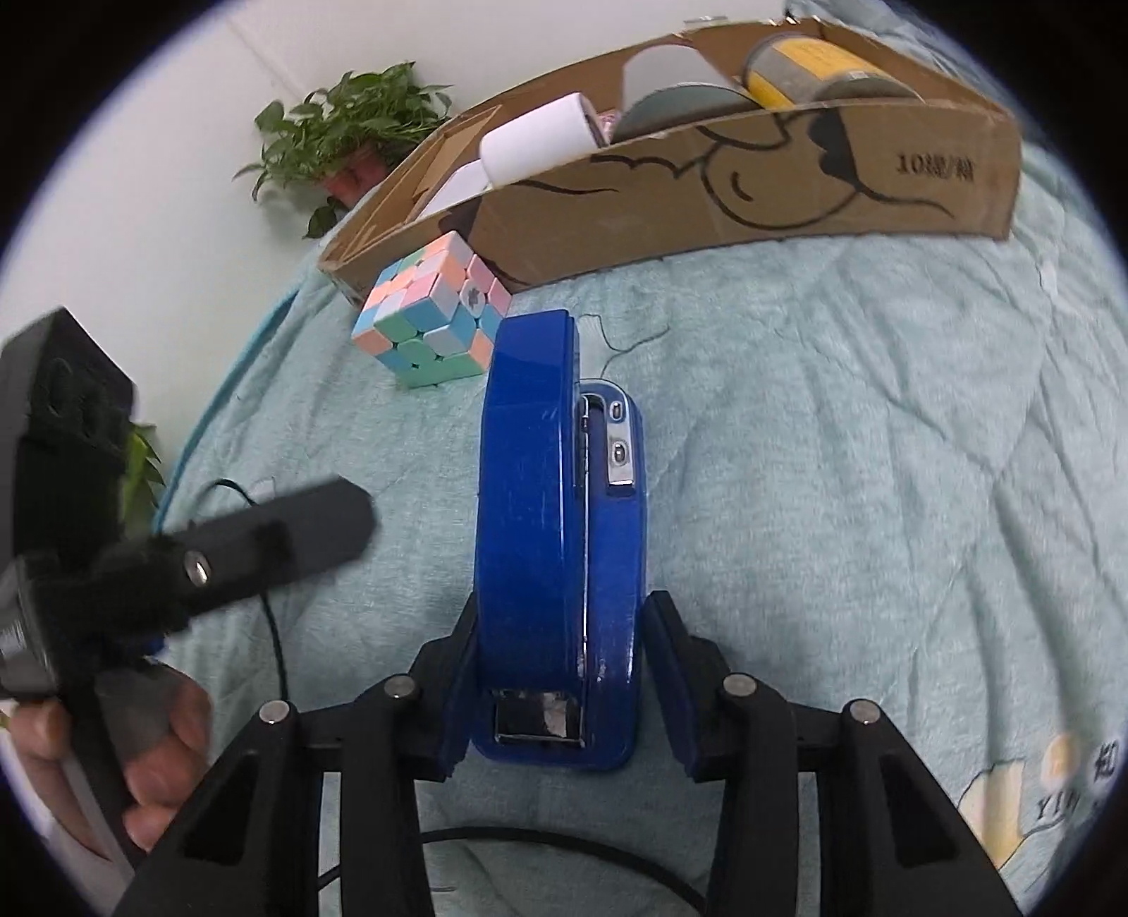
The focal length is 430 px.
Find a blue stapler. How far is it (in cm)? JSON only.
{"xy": [556, 522], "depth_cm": 11.1}
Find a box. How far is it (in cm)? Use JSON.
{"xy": [705, 197], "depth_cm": 16.2}
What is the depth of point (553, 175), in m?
0.164
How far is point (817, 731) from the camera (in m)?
0.066
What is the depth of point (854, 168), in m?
0.122
